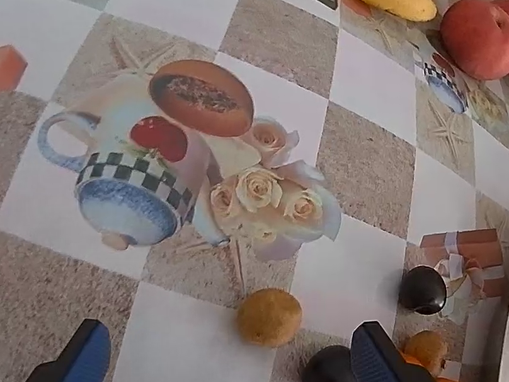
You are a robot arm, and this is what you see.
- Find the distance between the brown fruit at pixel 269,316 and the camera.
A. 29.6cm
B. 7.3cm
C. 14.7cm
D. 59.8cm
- C
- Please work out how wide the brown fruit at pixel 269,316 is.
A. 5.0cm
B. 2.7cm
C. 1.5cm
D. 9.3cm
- B
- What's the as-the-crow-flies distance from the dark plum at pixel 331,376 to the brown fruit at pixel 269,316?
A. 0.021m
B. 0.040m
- B
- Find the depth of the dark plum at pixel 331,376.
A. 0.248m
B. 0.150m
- B
